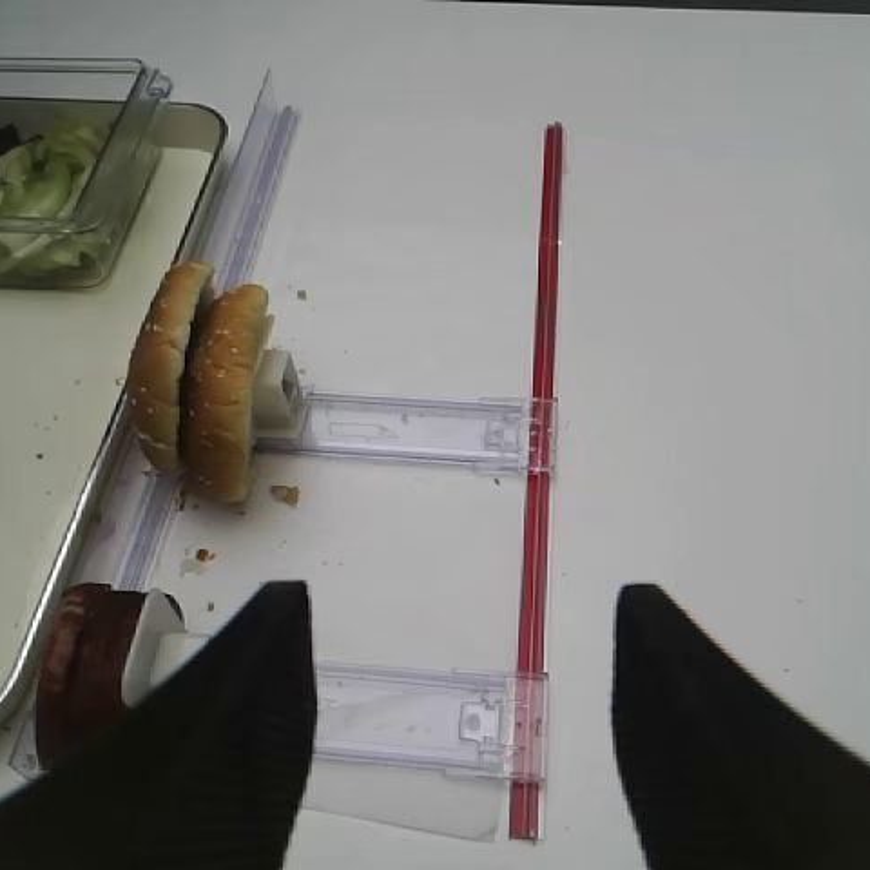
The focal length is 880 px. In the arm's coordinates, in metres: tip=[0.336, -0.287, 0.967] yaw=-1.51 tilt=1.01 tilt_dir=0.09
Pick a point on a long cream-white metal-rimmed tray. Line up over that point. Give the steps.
Long cream-white metal-rimmed tray: pixel (8, 524)
Where the gripper would land: below the image
Offset right in the image ≈ -0.203 m
Offset up in the image ≈ 0.141 m
Image right, in the arm's axes = (cos(yaw), sin(yaw)) = (cos(-1.51), sin(-1.51)) = (0.061, -0.998)
Image up, in the arm's axes = (-sin(yaw), cos(yaw)) = (0.998, 0.061)
Move = offset right × image right + offset up × image up = -0.203 × (0.061, -0.998) + 0.141 × (0.998, 0.061) = (0.128, 0.211) m
Goal = tip + move = (0.336, -0.287) + (0.128, 0.211) = (0.464, -0.076) m
Distance to move = √(0.128² + 0.211²) = 0.247 m
Lined up before moving (within 0.02 m)? 0.247 ≥ 0.02, so no
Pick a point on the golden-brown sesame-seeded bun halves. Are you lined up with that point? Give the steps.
Golden-brown sesame-seeded bun halves: pixel (203, 392)
Where the gripper would land: below the image
Offset right in the image ≈ -0.105 m
Offset up in the image ≈ 0.159 m
Image right, in the arm's axes = (cos(yaw), sin(yaw)) = (cos(-1.51), sin(-1.51)) = (0.061, -0.998)
Image up, in the arm's axes = (-sin(yaw), cos(yaw)) = (0.998, 0.061)
Move = offset right × image right + offset up × image up = -0.105 × (0.061, -0.998) + 0.159 × (0.998, 0.061) = (0.152, 0.114) m
Goal = tip + move = (0.336, -0.287) + (0.152, 0.114) = (0.488, -0.173) m
Distance to move = √(0.152² + 0.114²) = 0.190 m
Lined up (within 0.02 m)? 0.190 ≥ 0.02, so no
